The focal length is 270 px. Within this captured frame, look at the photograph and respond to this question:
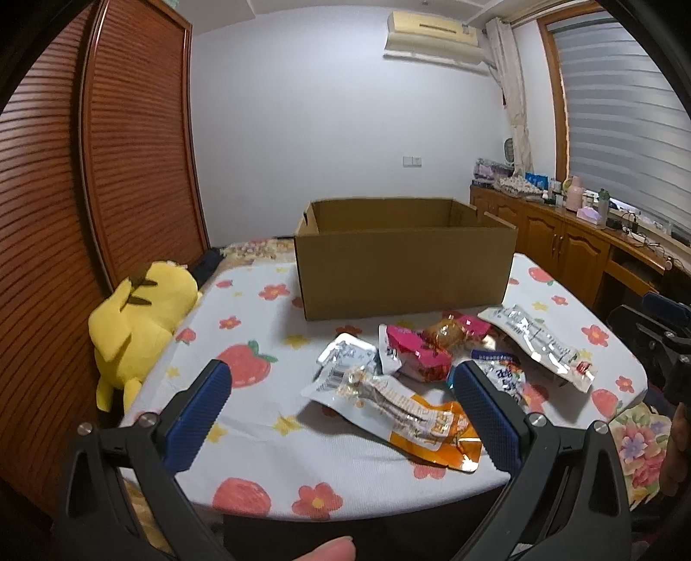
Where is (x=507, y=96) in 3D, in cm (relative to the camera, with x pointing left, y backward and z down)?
(-137.7, -147.5, -159.9)

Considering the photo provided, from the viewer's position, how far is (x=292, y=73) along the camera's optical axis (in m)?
1.610

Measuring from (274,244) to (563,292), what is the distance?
1.360m

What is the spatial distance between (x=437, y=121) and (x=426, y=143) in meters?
0.241

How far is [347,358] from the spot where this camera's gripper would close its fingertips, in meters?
0.143

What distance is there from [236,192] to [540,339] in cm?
231.3

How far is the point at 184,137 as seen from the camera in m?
0.948

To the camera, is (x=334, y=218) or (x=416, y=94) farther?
(x=416, y=94)

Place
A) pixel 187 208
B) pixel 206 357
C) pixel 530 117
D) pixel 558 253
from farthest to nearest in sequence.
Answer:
pixel 530 117
pixel 558 253
pixel 187 208
pixel 206 357

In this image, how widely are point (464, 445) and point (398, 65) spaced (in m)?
2.489

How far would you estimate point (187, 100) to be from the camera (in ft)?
2.916

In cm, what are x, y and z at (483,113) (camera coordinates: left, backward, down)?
(-129.9, -182.4, -160.4)

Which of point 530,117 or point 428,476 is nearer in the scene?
point 428,476

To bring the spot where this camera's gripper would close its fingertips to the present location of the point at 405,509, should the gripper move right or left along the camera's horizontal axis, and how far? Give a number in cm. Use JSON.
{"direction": "right", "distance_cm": 4.4}

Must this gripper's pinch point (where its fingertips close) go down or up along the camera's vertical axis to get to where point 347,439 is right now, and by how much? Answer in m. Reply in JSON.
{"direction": "down", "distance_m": 0.095}

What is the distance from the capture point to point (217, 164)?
6.278 feet

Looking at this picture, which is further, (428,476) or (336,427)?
(336,427)

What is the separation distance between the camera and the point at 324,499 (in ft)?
0.484

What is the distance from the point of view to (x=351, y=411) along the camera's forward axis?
0.685 feet

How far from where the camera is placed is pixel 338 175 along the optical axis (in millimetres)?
2074

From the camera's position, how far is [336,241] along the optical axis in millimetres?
303

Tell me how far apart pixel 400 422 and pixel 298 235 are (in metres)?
0.225

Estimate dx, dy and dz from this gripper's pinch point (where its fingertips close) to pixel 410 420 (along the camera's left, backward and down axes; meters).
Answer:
(-0.054, -0.060, 0.074)

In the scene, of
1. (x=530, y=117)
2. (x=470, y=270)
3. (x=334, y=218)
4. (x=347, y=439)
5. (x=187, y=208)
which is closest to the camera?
(x=347, y=439)

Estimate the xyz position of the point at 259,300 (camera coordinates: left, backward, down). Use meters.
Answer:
(0.136, -0.415, 0.024)

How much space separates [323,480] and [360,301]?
0.227 meters

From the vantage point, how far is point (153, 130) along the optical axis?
0.695 metres
